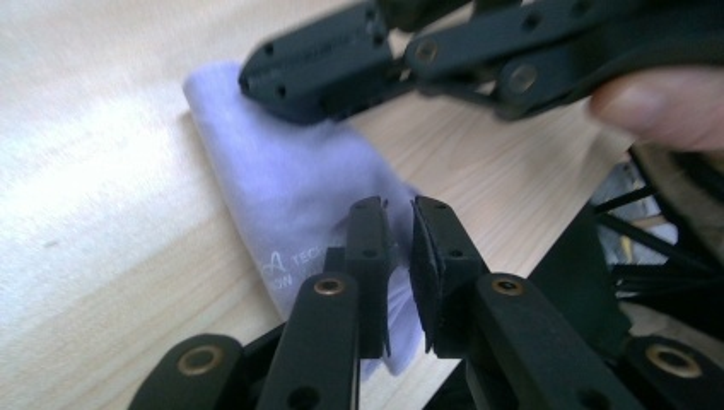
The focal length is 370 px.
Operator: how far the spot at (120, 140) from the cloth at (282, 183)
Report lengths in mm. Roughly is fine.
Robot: 60 mm
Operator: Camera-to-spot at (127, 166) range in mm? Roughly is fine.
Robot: 111 mm
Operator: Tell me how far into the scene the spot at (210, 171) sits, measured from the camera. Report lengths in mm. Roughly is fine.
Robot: 122 mm
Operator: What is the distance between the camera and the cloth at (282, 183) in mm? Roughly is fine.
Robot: 89 mm
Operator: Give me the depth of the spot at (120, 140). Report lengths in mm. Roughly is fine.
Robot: 111 mm
